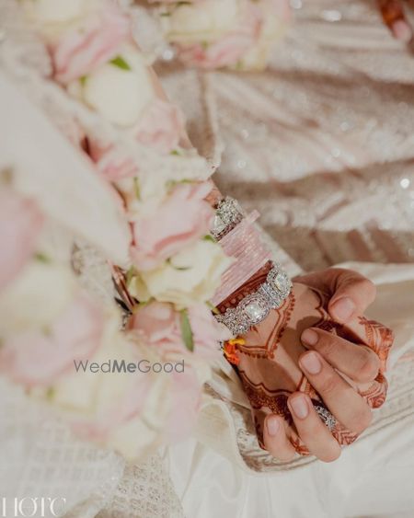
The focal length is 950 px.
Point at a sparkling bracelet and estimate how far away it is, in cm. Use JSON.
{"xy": [258, 303], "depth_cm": 72.3}
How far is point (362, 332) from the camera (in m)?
0.748
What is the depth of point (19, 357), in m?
0.425
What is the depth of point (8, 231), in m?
0.404
